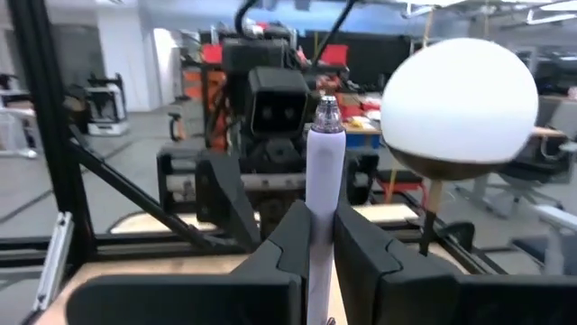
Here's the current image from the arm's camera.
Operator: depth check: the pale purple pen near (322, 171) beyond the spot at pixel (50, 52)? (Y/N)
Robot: N
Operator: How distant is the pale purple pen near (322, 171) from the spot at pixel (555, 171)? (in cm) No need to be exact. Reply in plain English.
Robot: The estimated distance from the pale purple pen near (322, 171) to the spot at pixel (555, 171) is 321 cm.
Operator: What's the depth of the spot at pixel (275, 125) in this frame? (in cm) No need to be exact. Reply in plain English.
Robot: The spot at pixel (275, 125) lies at roughly 24 cm from the camera.
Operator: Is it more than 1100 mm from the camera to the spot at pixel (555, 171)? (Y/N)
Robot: Y
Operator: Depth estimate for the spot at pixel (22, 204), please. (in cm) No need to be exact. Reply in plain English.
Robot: From where the picture was taken, the spot at pixel (22, 204) is about 248 cm away.
